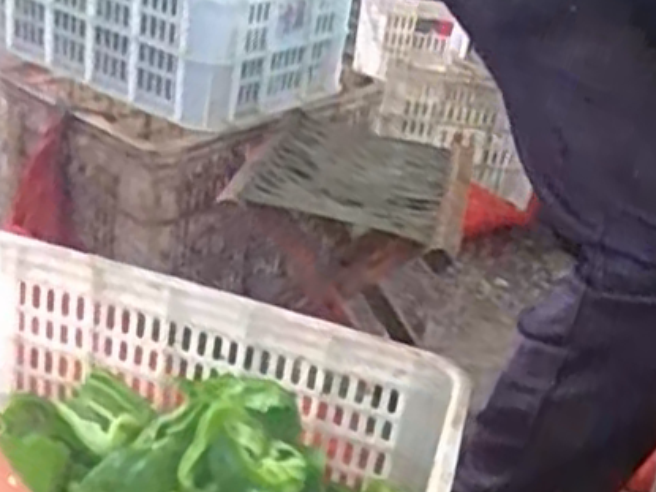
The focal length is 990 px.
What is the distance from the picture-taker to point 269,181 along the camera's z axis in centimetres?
105.1

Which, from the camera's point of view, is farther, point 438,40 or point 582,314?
point 438,40

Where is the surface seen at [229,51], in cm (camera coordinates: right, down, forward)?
(-11.2, -22.2, 113.2)

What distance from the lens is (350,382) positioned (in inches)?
34.59

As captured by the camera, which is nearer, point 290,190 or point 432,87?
point 290,190

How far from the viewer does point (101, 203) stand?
46.31 inches

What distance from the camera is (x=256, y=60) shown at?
115.3 cm

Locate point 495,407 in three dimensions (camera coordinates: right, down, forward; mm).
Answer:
(140, 135, 832)

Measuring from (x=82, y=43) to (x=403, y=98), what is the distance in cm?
44.3

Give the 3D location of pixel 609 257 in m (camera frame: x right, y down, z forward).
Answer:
(0.209, 0.008, 0.738)

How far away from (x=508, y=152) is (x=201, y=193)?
0.510 m

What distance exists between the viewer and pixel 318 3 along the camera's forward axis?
3.828ft

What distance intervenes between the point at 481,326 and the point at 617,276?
587 millimetres

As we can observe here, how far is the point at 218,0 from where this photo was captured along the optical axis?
1086mm

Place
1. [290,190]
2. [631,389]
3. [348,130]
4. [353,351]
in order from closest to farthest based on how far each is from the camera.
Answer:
[631,389] → [353,351] → [290,190] → [348,130]

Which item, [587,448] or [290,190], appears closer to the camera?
[587,448]

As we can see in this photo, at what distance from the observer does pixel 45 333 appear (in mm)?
942

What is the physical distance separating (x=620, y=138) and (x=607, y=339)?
0.155 metres

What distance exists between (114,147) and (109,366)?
29.7cm

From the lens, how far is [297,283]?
119.3 cm

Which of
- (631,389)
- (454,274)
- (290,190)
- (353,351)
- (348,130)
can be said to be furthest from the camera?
(454,274)

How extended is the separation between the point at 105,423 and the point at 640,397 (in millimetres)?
478

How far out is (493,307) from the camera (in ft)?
4.367
